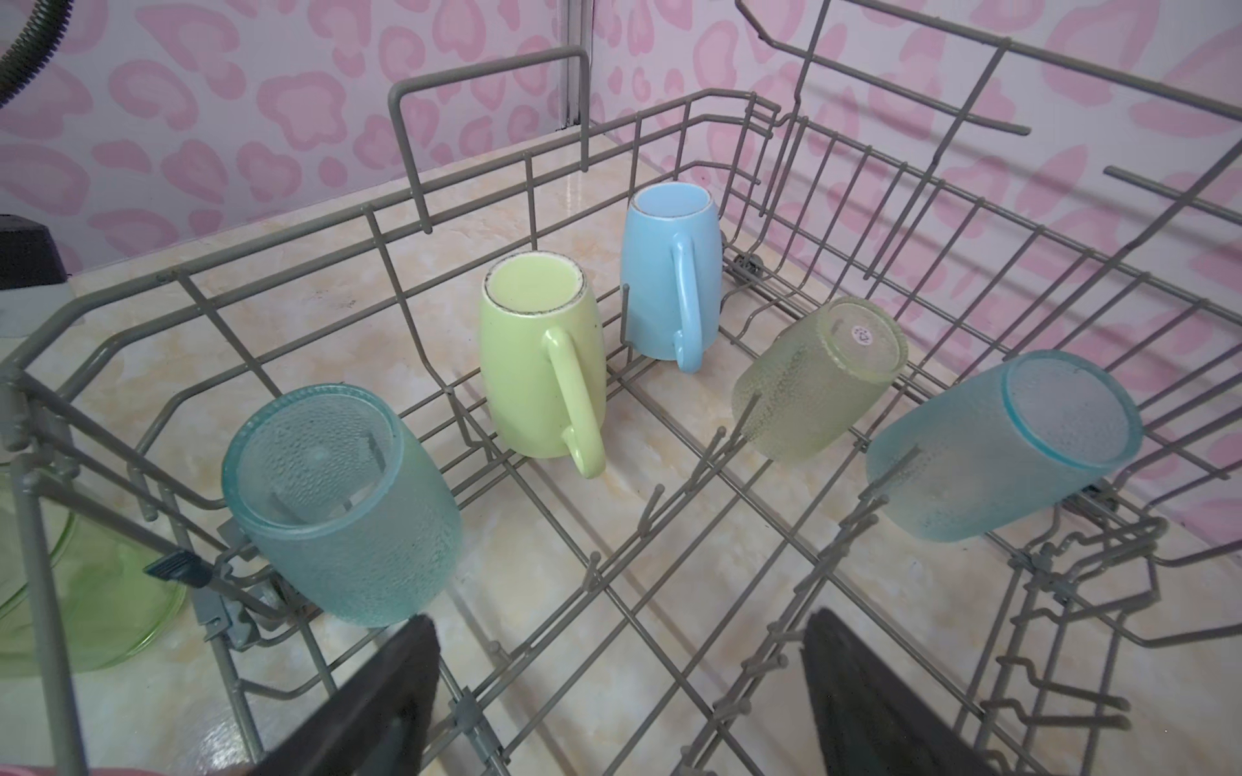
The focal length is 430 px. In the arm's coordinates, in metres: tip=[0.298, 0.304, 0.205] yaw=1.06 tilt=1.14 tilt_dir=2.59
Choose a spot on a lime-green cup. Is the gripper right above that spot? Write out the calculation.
Lime-green cup: pixel (541, 332)
Going straight down, the gripper lands at: (584, 714)
Offset right in the image ≈ -0.032 m
Offset up in the image ≈ 0.144 m
Image right, in the arm's axes = (cos(yaw), sin(yaw)) = (cos(1.06), sin(1.06)) = (0.489, 0.872)
Image up, in the arm's axes = (-sin(yaw), cos(yaw)) = (-0.872, 0.489)
Move = offset right · image right + offset up · image up = -0.032 · (0.489, 0.872) + 0.144 · (-0.872, 0.489) = (-0.141, 0.043) m
Target = tip + move = (0.298, 0.304) + (-0.141, 0.043) = (0.157, 0.347) m
Length of the move = √((-0.141)² + 0.043²) = 0.147 m
Lined up (within 0.02 m)? 0.147 ≥ 0.02, so no
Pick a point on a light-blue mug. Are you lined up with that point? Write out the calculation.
Light-blue mug: pixel (670, 249)
Going straight down, the gripper lands at: (584, 714)
Offset right in the image ≈ 0.045 m
Offset up in the image ≈ 0.230 m
Image right, in the arm's axes = (cos(yaw), sin(yaw)) = (cos(1.06), sin(1.06)) = (0.489, 0.872)
Image up, in the arm's axes = (-sin(yaw), cos(yaw)) = (-0.872, 0.489)
Move = offset right · image right + offset up · image up = 0.045 · (0.489, 0.872) + 0.230 · (-0.872, 0.489) = (-0.179, 0.152) m
Target = tip + move = (0.298, 0.304) + (-0.179, 0.152) = (0.119, 0.456) m
Length of the move = √((-0.179)² + 0.152²) = 0.235 m
Lined up (within 0.02 m)? 0.235 ≥ 0.02, so no
